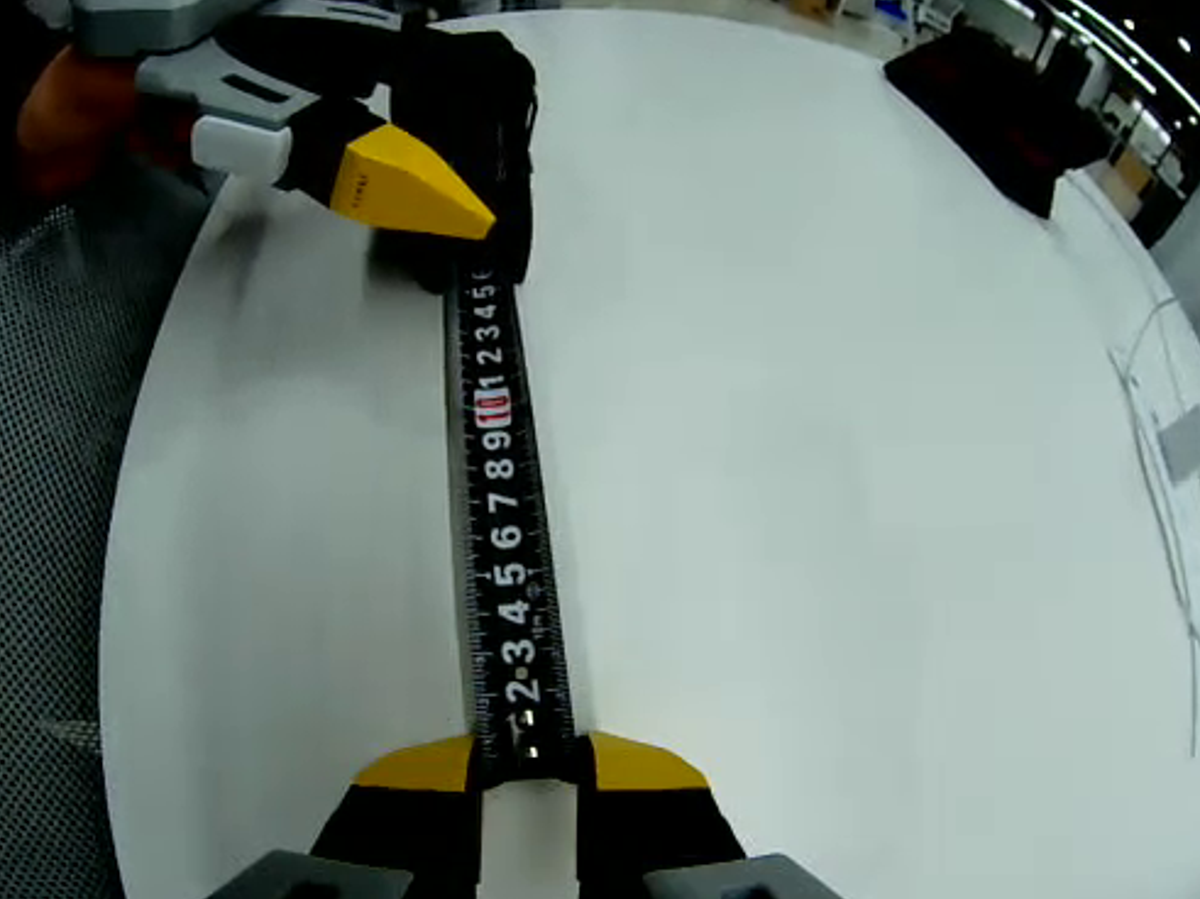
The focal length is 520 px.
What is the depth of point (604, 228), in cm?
19.1
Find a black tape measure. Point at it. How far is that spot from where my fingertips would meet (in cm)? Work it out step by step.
Where the fingertips would meet: pixel (546, 716), depth ~ 12.5 cm
Black tape measure: pixel (521, 712), depth ~ 10.8 cm
Ahead = object depth - fingertip depth = 10.8 - 12.5 = -1.7 cm
Right of the fingertips ~ -0.6 cm
Down from the fingertips ~ -0.9 cm
Straight-line distance = sqrt(ahead**2 + right**2 + down**2) = sqrt((-1.7)**2 + (-0.6)**2 + (-0.9)**2) = 2.0 cm
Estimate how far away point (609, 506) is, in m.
0.15
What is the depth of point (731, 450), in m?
0.15
